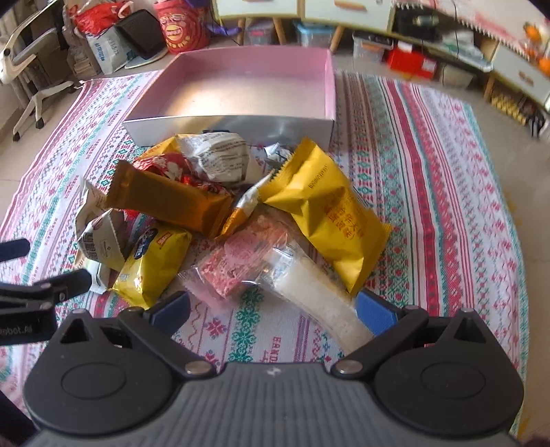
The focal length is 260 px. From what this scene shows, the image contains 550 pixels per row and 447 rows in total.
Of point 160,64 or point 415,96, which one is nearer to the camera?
point 415,96

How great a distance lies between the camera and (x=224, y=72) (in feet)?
1.189

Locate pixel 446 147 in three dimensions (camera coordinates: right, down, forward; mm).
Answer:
(238, -118, 278)

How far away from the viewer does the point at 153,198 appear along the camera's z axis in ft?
0.597

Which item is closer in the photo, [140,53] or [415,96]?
[415,96]

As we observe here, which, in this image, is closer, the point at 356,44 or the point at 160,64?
the point at 356,44

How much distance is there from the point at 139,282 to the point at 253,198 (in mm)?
113

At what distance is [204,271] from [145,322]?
11.5cm

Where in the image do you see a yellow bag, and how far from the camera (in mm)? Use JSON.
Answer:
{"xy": [327, 213], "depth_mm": 180}

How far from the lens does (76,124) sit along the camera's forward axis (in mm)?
343

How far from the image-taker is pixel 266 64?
13.78 inches

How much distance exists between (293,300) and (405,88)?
398mm

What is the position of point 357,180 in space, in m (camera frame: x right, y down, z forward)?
(0.088, -0.055, 0.253)

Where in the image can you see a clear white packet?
[319,295]

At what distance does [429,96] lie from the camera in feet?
1.085

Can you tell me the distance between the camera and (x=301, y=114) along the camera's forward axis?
302mm

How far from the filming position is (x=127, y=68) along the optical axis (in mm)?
1077

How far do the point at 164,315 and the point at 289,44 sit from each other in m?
1.336

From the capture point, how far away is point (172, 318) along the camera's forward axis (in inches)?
3.98

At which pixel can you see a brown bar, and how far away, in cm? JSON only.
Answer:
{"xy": [171, 199], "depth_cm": 19.0}
